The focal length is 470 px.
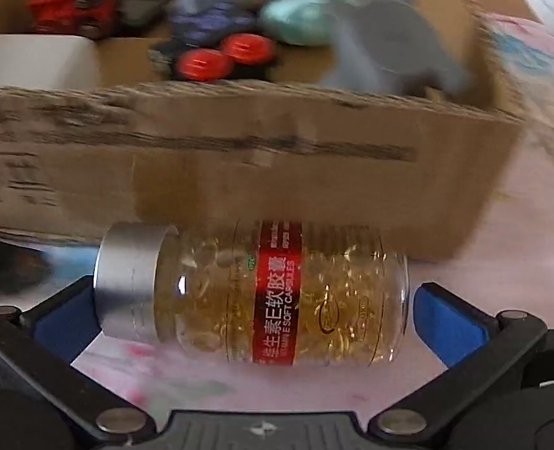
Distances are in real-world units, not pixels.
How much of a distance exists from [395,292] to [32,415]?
0.094 metres

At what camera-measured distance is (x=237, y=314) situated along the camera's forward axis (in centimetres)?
13.1

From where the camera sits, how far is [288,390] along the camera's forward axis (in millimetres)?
154

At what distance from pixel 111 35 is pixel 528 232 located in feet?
0.781

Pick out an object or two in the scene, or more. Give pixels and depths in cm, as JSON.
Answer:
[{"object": "cardboard box", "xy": [184, 163], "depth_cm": 13.9}]

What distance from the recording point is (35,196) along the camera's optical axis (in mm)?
156

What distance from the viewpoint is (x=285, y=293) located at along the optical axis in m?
0.130

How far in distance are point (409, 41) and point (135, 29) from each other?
173 mm

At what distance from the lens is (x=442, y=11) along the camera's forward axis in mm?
198

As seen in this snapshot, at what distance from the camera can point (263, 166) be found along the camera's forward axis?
0.454 ft

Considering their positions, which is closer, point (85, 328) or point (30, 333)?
point (30, 333)

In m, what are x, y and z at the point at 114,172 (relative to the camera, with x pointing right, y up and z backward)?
(-0.052, 0.016, -0.144)

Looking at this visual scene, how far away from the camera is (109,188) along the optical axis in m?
0.150

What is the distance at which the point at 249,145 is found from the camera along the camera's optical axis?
0.434 ft

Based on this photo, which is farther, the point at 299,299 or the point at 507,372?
the point at 299,299

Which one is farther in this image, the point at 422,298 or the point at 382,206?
the point at 382,206

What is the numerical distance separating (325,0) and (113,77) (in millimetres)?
117

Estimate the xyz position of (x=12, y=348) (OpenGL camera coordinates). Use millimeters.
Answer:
(-46, -23, -72)
